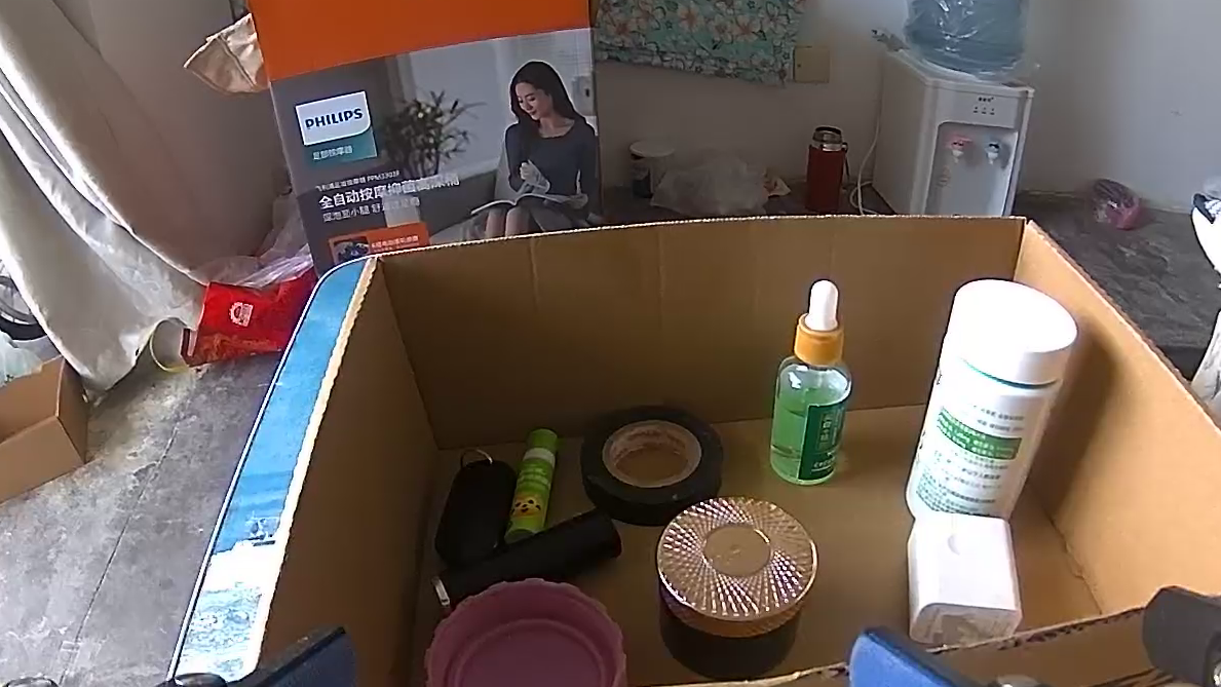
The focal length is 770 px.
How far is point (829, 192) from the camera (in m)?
1.600
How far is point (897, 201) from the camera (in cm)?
159.8
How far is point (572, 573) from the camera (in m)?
0.313
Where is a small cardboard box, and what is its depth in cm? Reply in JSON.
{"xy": [13, 444], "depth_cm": 106.1}
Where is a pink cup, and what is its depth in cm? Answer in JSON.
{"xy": [527, 654], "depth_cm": 26.5}
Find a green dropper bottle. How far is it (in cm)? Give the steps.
Location: (811, 392)
Endpoints: (777, 375), (851, 389)
Span in the image = sqrt((851 - 777)^2 + (389 - 375)^2) = 75 px
True span: about 3.2 cm
Distance = focal length * true span / span in the image = 770 * 3.2 / 75 = 32.9 cm
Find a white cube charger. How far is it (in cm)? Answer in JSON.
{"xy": [963, 577], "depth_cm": 24.5}
